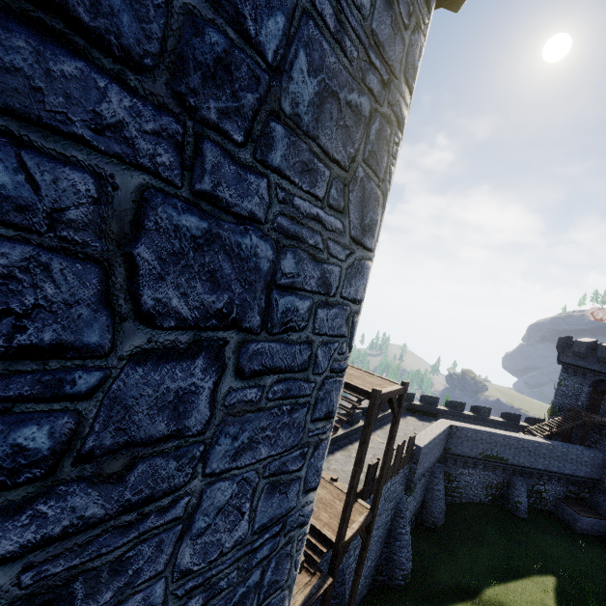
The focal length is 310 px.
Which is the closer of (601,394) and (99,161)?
(99,161)

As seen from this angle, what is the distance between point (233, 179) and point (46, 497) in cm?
208

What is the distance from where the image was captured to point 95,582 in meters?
1.90

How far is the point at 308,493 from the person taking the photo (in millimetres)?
3748

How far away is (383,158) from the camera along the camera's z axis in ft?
11.5

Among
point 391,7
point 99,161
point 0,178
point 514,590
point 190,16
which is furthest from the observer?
point 514,590

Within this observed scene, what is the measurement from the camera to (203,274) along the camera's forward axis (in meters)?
2.04

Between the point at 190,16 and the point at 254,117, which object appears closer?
the point at 190,16

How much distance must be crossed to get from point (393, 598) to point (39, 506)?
2576 cm

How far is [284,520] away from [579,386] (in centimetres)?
4301

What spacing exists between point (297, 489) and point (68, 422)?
2707 millimetres

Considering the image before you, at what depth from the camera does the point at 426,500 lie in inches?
1063

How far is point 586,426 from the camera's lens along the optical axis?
99.0ft

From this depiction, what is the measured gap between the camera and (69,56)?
1.34m

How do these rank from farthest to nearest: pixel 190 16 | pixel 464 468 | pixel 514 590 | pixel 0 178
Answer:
1. pixel 464 468
2. pixel 514 590
3. pixel 190 16
4. pixel 0 178

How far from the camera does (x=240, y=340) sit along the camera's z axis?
242 centimetres

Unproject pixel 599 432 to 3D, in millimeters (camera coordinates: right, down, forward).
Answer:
(29314, 12835, 30462)

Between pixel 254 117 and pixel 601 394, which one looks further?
pixel 601 394

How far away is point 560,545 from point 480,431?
9794 millimetres

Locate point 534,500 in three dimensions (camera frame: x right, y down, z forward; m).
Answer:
(22.07, 18.87, 29.46)

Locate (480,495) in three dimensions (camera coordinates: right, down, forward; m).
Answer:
(16.51, 17.98, 28.79)

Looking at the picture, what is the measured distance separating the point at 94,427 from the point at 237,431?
1.14 m

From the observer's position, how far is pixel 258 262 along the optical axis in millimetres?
2390
